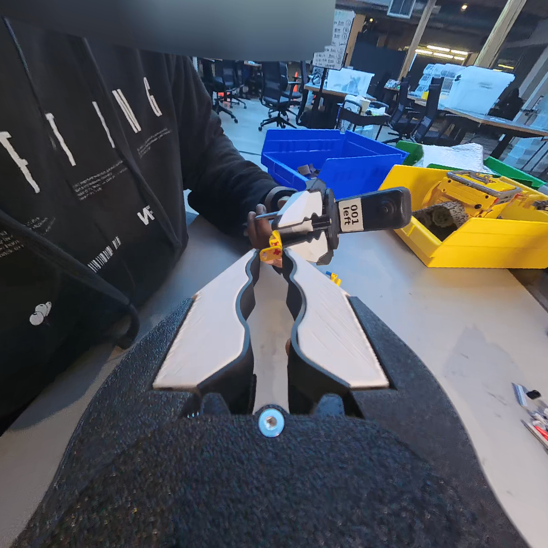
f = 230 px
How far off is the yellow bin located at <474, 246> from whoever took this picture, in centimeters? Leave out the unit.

36.3

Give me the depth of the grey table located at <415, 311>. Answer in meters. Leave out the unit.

0.313

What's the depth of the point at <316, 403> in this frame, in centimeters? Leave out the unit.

7.4

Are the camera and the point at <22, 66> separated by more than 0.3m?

No

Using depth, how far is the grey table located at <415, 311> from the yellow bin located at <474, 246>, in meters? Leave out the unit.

0.164

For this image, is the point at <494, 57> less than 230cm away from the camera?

No

